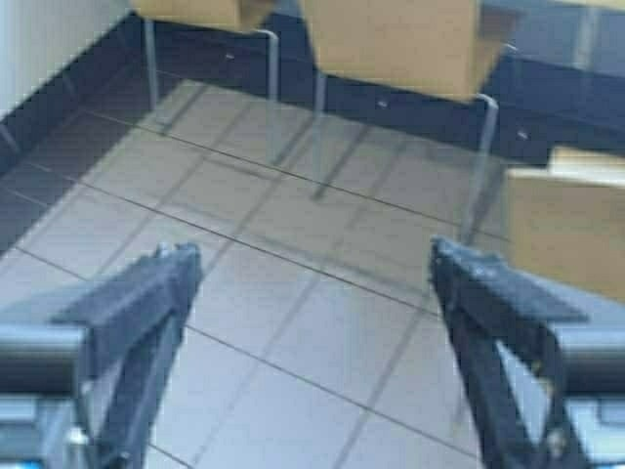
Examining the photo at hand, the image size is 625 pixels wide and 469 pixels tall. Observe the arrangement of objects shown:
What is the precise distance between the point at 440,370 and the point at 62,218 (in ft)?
3.710

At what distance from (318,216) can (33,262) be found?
2.555 feet

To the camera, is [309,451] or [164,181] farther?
[164,181]

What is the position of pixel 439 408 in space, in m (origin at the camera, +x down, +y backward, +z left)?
(0.406, -1.343, -0.209)

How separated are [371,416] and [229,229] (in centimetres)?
64.1

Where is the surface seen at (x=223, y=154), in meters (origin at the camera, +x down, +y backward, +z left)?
(-0.185, -1.863, 0.346)

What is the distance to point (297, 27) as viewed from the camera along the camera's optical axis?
219.9 centimetres

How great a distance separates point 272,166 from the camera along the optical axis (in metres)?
1.811

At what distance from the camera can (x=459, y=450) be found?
1270mm

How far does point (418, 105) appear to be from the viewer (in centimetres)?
189.7

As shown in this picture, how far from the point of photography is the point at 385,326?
58.06 inches

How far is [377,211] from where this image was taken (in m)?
1.680

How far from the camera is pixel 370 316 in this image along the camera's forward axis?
149.7 cm

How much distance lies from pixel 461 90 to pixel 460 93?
0.40 inches

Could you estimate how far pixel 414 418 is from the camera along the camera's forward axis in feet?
4.421

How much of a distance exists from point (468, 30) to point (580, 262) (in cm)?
52.0

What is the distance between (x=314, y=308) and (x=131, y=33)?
124.3cm

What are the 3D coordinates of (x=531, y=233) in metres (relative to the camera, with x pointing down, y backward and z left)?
(0.018, -0.761, -0.229)

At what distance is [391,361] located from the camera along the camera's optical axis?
1.425 m

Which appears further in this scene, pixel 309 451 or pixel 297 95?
pixel 297 95
